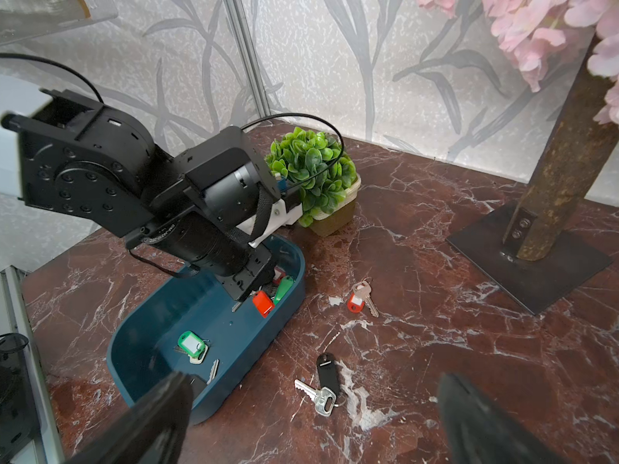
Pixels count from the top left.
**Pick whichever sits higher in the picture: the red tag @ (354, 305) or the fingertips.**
the red tag @ (354, 305)

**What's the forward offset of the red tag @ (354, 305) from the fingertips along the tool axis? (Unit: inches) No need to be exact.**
9 in

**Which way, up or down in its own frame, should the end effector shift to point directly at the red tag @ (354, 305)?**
down

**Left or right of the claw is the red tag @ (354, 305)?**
right

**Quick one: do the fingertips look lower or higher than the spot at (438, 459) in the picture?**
higher

